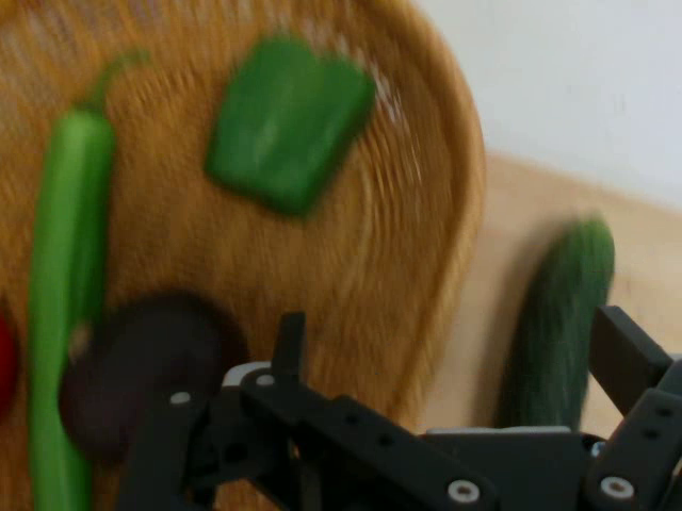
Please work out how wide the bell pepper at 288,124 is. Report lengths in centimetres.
About 6 centimetres across.
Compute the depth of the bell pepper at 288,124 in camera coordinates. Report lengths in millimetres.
It's roughly 288 millimetres from the lens.
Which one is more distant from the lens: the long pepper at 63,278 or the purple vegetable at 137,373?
The long pepper, by depth.
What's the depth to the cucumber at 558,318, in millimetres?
It's roughly 304 millimetres from the lens.
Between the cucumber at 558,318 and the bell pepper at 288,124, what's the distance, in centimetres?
15 centimetres or so.
